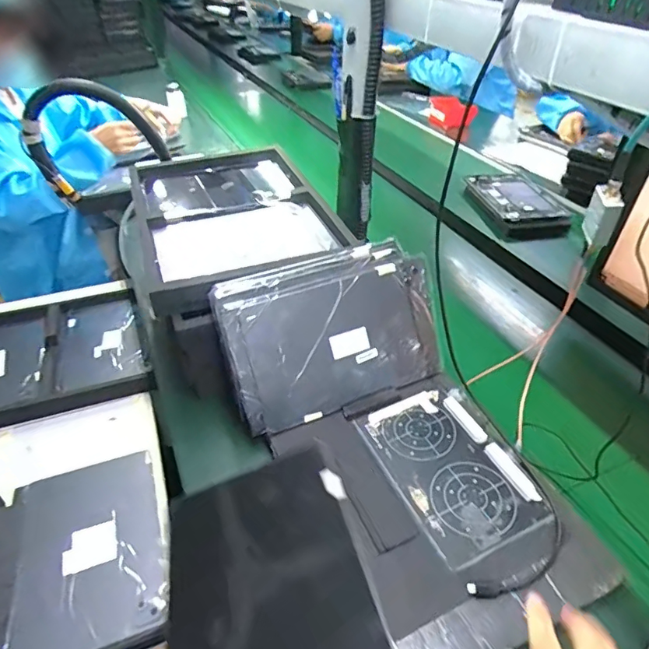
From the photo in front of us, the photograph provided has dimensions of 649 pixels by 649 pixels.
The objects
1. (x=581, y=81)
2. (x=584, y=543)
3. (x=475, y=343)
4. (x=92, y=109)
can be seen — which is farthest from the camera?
(x=92, y=109)

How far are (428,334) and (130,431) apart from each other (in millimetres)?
512

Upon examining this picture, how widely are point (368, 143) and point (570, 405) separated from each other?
478 millimetres

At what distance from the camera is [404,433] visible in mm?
597

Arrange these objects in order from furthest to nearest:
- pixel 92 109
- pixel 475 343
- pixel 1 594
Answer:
pixel 92 109 > pixel 475 343 > pixel 1 594

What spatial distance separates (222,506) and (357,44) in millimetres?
585

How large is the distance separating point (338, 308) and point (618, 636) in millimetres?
433

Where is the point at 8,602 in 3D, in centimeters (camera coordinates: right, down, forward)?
(-36.7, 32.3, 55.8)

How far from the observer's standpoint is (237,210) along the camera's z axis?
2.536 feet

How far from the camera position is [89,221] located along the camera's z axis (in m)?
1.239

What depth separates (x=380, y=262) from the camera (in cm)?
62.3

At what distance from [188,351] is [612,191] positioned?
0.488 m

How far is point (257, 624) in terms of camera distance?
0.360 m

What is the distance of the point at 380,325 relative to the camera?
24.64 inches

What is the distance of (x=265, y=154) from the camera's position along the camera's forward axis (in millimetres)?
916

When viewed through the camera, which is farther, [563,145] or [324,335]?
[563,145]

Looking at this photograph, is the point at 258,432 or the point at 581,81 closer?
the point at 581,81

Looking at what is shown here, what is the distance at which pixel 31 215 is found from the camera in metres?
1.051

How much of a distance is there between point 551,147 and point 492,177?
1.168 feet

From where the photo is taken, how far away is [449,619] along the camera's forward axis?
1.447 feet

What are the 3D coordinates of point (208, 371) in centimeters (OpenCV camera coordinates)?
(-15.2, 6.2, 63.1)

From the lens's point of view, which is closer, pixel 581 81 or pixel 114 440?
pixel 581 81

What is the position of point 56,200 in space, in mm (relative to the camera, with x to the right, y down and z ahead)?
(-538, -249, 963)
